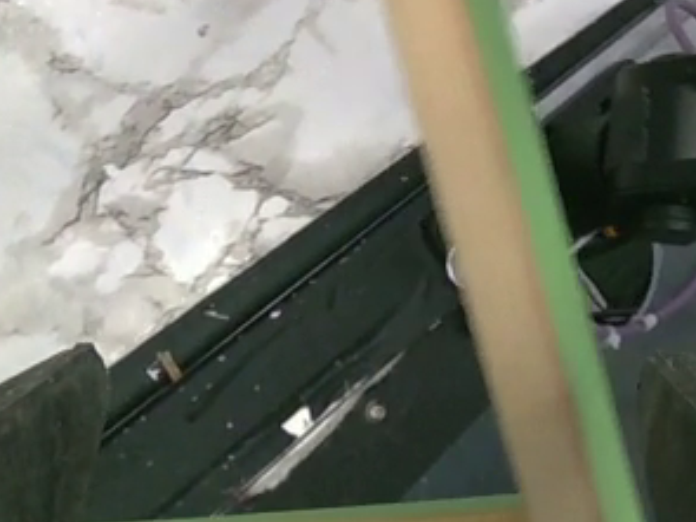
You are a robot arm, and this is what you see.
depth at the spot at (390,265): 19.6 inches
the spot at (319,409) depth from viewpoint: 18.5 inches
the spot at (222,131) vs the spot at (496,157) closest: the spot at (496,157)
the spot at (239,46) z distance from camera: 18.2 inches
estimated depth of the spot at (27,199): 16.1 inches
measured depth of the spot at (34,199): 16.2 inches
